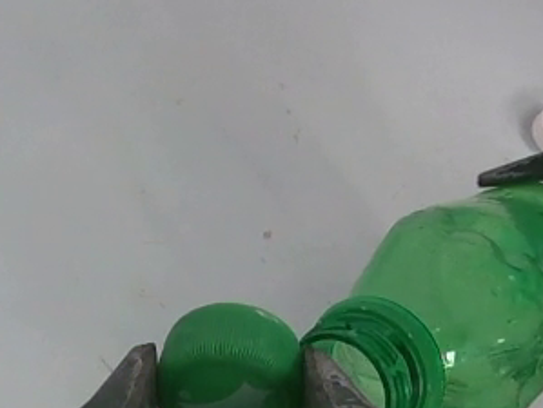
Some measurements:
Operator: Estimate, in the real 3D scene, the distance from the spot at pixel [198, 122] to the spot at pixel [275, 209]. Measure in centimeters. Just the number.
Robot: 6.2
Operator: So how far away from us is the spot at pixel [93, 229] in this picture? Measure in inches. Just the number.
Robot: 14.0
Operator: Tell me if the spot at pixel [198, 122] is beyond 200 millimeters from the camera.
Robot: yes
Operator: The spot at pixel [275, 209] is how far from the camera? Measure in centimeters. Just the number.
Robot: 37.5
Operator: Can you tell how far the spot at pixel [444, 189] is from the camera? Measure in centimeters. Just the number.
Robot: 39.5
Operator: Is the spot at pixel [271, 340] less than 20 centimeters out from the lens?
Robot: yes
